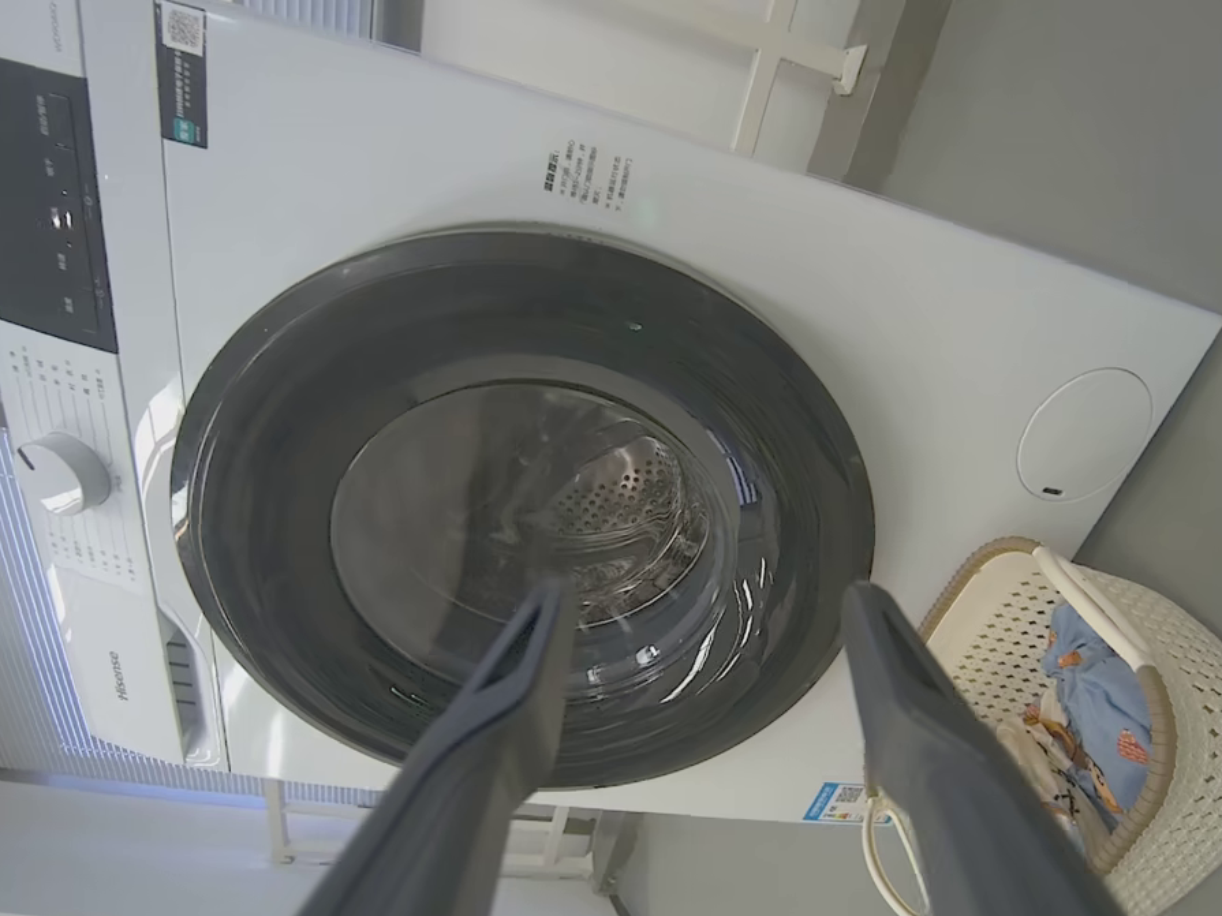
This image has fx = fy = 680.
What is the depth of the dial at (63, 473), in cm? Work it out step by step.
Actual span: about 5.2 cm
Edge pixels: (48, 434), (78, 512)
Apparent span = sqrt((78 - 48)^2 + (512 - 434)^2) = 84 px
Depth = focal length * actual span / apparent span = 680 * 5.2 / 84 = 42.1 cm
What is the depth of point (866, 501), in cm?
44.5
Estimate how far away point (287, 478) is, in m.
0.425
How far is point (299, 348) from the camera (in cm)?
36.7
